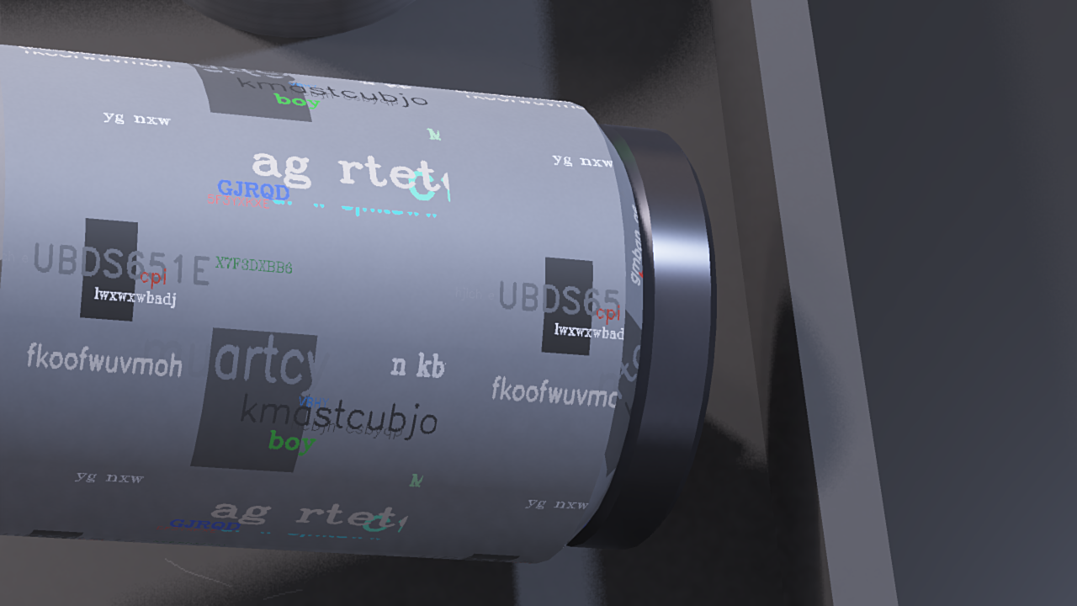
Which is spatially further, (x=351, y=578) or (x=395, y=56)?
(x=395, y=56)

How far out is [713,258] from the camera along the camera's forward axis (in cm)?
58.6

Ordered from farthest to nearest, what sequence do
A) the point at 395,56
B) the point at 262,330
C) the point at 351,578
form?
the point at 395,56 > the point at 351,578 > the point at 262,330

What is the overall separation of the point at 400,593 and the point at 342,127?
130 millimetres

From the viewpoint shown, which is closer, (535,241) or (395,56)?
(535,241)

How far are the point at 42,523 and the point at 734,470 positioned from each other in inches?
6.79

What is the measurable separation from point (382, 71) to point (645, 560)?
5.70 inches

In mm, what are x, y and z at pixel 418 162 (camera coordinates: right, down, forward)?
(-22, -25, 570)

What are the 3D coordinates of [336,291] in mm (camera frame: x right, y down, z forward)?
(-36, -2, 555)

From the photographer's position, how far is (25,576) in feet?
2.179

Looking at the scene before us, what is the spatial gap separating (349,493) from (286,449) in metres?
0.017

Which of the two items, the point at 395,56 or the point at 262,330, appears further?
the point at 395,56

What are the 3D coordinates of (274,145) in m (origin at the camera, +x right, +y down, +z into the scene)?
(-0.047, -0.028, 0.562)

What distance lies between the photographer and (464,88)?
738 mm

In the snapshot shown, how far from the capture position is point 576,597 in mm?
661

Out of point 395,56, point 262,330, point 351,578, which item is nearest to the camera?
point 262,330

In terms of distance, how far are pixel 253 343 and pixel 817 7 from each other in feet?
0.814

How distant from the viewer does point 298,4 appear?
737 mm

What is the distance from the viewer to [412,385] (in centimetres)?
56.1

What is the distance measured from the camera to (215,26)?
0.749 m

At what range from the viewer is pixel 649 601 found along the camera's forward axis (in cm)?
66.0

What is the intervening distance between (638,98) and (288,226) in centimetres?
19.6

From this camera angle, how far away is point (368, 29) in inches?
29.45
